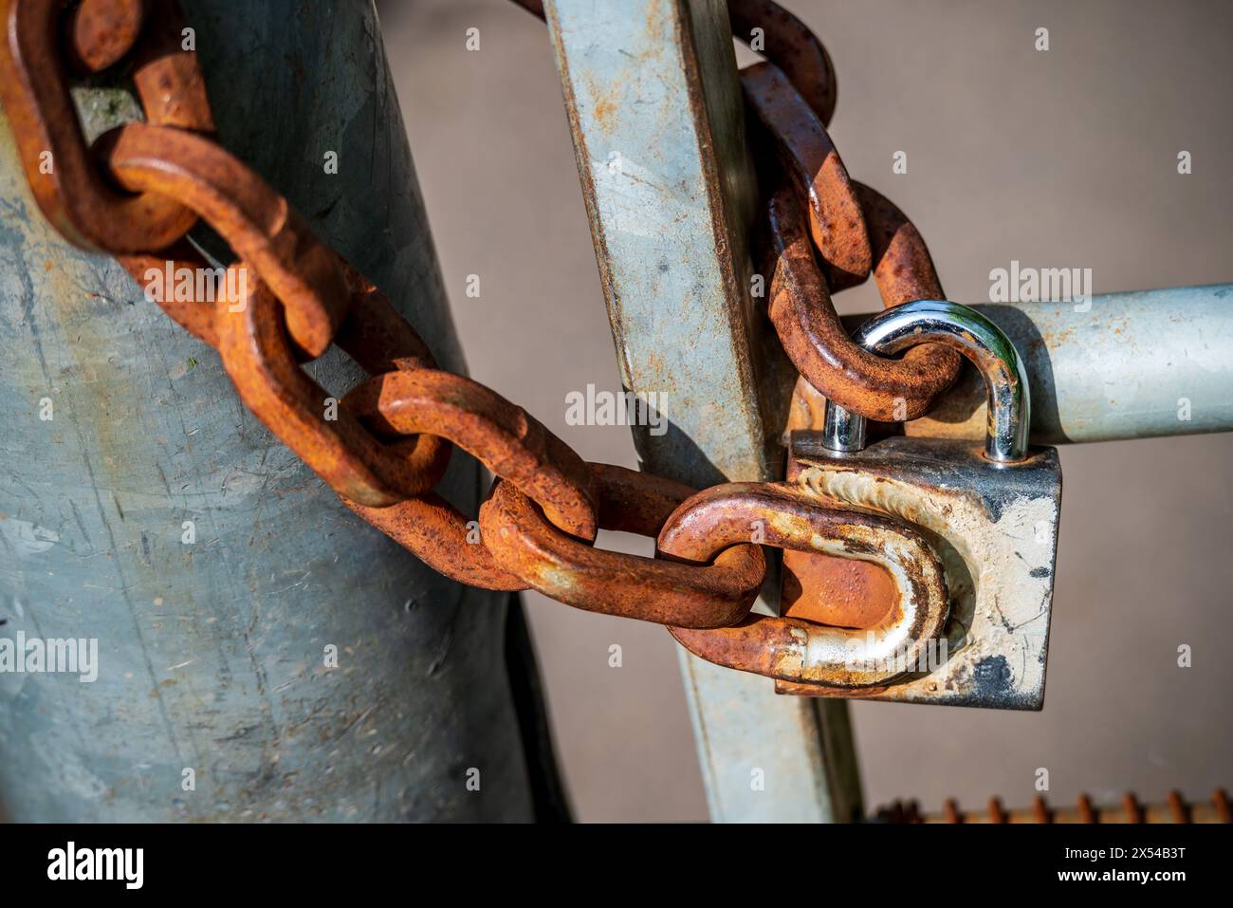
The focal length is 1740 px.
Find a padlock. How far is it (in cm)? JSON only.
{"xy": [957, 514], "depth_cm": 39.4}
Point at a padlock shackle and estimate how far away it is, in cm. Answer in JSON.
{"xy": [970, 347], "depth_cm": 38.3}
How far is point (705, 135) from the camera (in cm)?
36.7
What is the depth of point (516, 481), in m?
0.359
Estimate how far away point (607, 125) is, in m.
0.367
